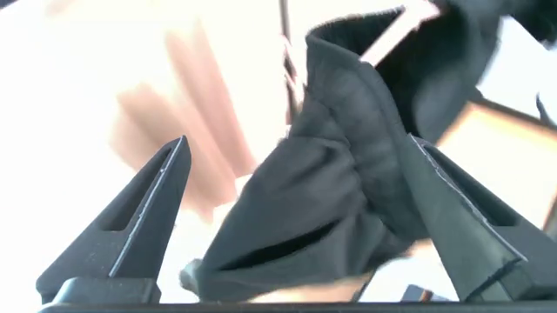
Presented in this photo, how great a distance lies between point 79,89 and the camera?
572mm

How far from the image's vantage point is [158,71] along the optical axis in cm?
70.6

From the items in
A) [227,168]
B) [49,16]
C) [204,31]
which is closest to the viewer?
[49,16]

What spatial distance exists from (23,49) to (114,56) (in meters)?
0.150

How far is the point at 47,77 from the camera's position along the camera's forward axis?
0.513m

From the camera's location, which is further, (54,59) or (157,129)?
(157,129)

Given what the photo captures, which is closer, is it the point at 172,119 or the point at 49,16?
the point at 49,16

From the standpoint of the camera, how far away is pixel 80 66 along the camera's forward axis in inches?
21.70

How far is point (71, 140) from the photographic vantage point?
1.968 feet

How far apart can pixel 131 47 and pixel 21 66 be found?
199mm

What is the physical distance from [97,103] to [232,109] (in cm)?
46.8

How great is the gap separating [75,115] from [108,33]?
18.1 centimetres

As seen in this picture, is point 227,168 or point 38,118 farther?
point 227,168

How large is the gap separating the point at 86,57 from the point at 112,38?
0.063m

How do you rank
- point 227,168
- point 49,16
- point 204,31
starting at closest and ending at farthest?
point 49,16 < point 204,31 < point 227,168

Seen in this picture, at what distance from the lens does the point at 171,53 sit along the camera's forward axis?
726 millimetres

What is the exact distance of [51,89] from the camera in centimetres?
52.6

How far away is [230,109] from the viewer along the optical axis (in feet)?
3.295

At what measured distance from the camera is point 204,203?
1.220 meters

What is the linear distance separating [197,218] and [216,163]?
0.260 m

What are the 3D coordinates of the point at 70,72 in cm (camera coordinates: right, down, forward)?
(-39.5, -16.2, 54.2)

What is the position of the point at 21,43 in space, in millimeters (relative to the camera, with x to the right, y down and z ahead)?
(-417, -186, 461)

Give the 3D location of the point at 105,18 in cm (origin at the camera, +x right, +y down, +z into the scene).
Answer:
(-32.3, -26.3, 53.4)
